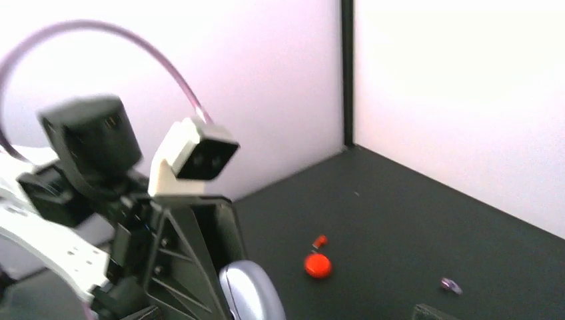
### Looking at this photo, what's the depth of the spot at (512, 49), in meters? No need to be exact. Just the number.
0.54

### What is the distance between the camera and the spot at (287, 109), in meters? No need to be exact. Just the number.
0.88

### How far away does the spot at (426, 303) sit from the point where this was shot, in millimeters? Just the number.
496

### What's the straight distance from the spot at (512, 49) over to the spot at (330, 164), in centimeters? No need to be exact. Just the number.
52

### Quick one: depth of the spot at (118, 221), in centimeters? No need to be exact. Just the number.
20

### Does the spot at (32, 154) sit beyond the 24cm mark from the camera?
Yes

